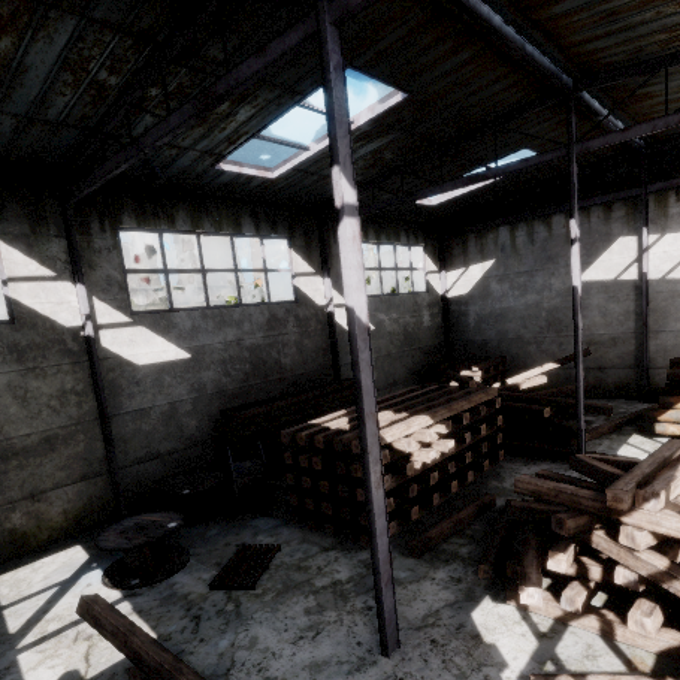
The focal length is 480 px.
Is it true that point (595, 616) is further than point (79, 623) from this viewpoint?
No

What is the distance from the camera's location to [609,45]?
376 inches

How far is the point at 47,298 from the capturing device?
1032 cm

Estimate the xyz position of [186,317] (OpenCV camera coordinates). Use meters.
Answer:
(-4.08, -0.52, 12.73)

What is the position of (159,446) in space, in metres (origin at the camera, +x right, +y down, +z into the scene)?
(-4.61, 2.75, 11.90)

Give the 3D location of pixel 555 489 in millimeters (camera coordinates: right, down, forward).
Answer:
(2857, 2010, 6215)

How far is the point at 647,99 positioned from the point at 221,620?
14804 mm

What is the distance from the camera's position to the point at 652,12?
8.45 metres

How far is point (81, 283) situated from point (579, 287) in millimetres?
11295

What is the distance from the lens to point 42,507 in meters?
9.87

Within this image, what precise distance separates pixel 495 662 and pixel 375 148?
11.4m

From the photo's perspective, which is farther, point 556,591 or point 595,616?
point 556,591

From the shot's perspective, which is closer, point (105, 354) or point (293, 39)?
point (293, 39)

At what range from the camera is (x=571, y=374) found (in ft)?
62.7

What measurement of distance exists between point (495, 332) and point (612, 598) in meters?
15.5

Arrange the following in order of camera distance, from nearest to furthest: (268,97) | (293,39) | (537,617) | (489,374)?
(293,39) < (537,617) < (268,97) < (489,374)

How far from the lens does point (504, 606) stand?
6401 millimetres

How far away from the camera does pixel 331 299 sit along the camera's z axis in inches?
652

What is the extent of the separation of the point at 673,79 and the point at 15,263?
1467cm

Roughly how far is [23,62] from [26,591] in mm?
8542

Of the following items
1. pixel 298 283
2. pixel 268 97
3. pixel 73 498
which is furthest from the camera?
pixel 298 283

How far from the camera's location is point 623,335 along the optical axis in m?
17.8

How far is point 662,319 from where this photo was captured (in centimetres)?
1698
